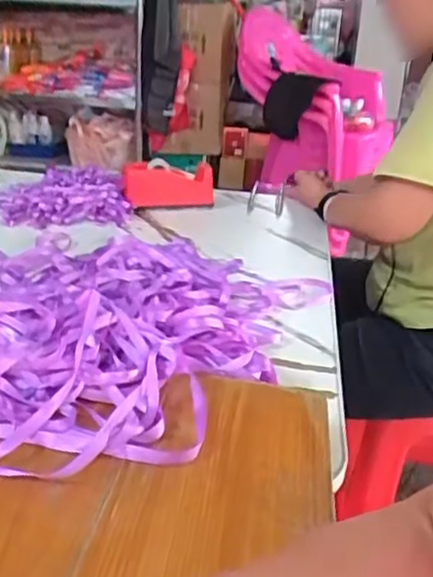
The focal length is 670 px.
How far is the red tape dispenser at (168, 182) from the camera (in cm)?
110.3
